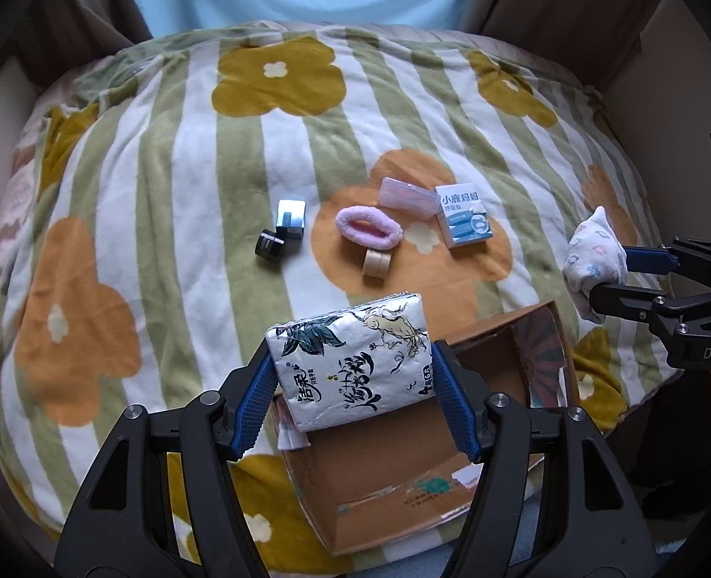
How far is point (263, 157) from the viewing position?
1.118 feet

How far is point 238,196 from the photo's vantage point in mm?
329

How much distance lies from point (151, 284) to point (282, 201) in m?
0.197

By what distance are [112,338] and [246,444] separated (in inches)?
12.98

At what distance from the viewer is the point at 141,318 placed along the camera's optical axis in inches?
10.72

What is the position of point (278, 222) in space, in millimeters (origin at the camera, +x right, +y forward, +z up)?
(-90, 314, 78)

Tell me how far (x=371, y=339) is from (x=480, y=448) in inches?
2.33

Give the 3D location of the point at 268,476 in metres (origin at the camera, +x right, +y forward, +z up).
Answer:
(-0.101, 0.262, -0.216)

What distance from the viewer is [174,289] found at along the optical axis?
0.292m

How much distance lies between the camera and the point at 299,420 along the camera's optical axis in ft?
0.350

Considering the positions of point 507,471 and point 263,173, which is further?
point 263,173

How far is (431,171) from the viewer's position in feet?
1.253

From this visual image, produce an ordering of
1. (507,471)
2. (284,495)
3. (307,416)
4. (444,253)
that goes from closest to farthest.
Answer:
(507,471) < (307,416) < (284,495) < (444,253)

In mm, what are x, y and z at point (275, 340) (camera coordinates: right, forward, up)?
(-31, 106, -20)

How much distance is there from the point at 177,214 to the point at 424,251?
32.7 centimetres

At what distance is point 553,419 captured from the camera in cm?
6.9

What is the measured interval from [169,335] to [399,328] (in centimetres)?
29.7

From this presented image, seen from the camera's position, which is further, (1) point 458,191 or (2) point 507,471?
(1) point 458,191

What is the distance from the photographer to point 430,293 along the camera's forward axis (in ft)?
1.127

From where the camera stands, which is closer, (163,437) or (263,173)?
(163,437)

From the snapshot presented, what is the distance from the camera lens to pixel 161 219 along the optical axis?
0.296 meters

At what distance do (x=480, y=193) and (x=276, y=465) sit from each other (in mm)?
468

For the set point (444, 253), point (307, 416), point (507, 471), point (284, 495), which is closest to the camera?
point (507, 471)
